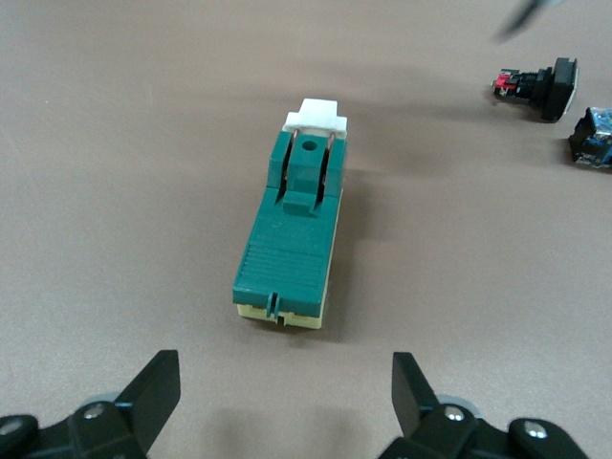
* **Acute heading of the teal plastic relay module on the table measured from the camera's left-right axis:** 80 deg
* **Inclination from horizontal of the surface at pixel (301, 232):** 1 deg
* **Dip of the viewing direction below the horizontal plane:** 51 deg
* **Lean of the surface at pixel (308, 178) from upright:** 25 deg
